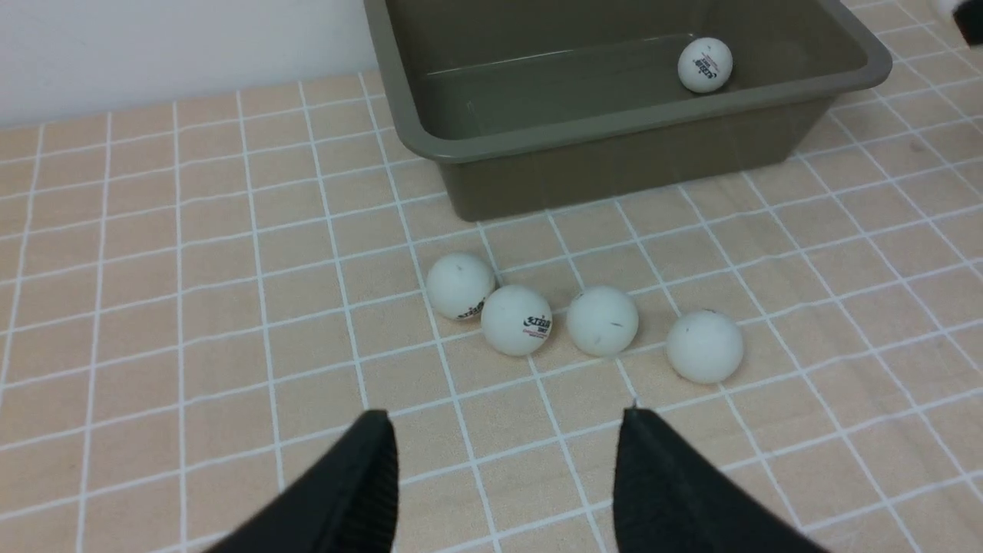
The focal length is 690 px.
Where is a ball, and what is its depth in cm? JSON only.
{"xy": [704, 342], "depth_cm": 36.1}
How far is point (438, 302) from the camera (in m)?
0.397
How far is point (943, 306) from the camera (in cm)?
42.0
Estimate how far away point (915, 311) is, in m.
0.417
